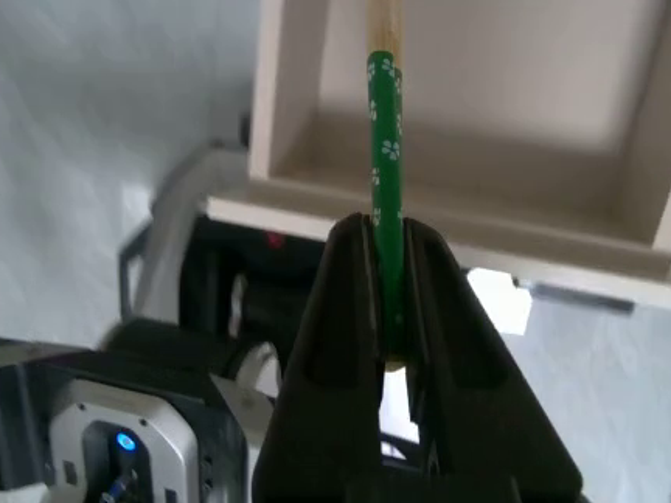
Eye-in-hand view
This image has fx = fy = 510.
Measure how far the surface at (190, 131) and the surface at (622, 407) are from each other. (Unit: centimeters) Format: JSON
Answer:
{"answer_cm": 97.0}
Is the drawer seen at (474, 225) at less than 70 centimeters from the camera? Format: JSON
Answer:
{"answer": true}
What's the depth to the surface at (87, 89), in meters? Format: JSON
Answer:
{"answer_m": 1.029}
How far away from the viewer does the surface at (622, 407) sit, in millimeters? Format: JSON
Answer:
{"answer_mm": 929}
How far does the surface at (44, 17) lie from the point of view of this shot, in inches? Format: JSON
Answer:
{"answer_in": 39.6}
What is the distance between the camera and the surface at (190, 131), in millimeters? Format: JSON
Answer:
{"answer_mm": 996}
